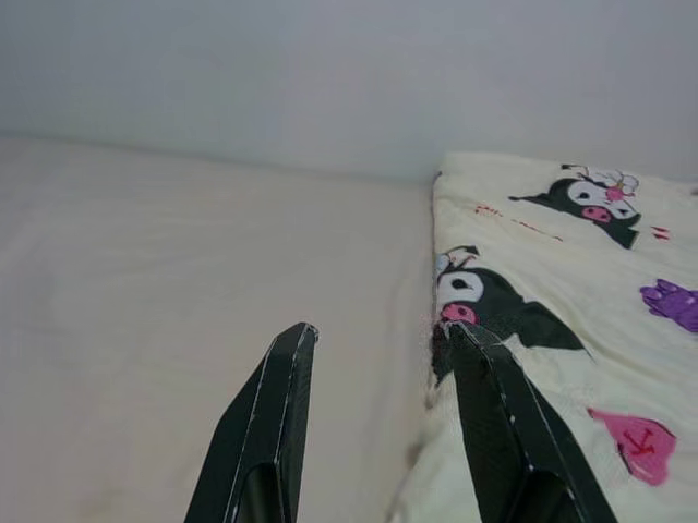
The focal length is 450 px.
the spot at pixel (492, 157) camera depth	921 mm
camera-nearest of the spot at pixel (252, 382) and the spot at pixel (164, 165)	the spot at pixel (252, 382)
farthest of the spot at pixel (550, 503) and the spot at pixel (388, 482)	the spot at pixel (388, 482)
